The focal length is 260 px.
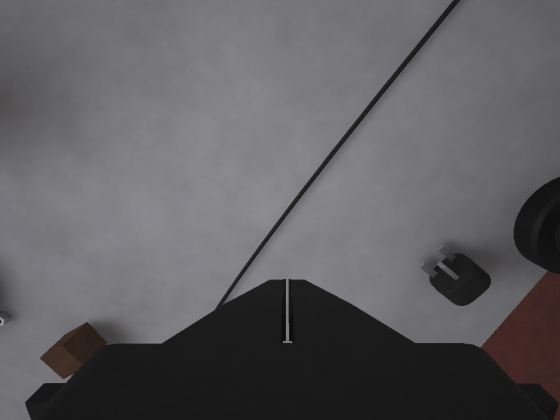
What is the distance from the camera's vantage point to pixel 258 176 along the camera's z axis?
0.727 ft

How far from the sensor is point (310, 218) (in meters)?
0.232

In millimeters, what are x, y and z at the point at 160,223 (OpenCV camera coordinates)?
(-110, 12, 237)

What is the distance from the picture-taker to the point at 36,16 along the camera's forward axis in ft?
0.621

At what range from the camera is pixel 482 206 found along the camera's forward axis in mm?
226

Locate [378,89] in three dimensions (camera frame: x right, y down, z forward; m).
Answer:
(0.077, -0.095, 0.199)

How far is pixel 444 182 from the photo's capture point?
0.220 metres

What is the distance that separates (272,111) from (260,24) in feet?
0.198

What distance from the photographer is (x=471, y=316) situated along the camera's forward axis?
26.1cm

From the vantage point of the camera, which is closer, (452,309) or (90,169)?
(90,169)

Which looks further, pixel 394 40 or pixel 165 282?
pixel 165 282

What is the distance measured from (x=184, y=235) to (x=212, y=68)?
0.474 feet

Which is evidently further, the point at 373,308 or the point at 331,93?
the point at 373,308

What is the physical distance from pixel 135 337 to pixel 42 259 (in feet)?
0.392

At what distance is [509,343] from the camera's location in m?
1.105

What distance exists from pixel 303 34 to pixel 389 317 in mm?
270

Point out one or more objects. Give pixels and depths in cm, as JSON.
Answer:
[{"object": "cube", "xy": [73, 350], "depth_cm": 24.7}, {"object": "nut", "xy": [0, 318], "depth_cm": 26.4}, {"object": "charger", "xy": [458, 281], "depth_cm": 21.4}]

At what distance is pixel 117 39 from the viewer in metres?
0.193
